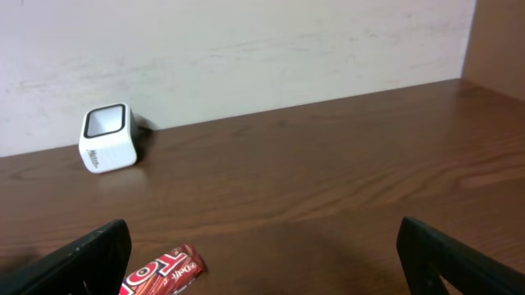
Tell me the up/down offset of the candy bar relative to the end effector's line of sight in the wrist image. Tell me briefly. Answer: Just 14.4 cm down.
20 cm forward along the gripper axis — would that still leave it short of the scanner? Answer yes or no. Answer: yes
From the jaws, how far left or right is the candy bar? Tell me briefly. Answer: Looks like 9.3 cm to the left.
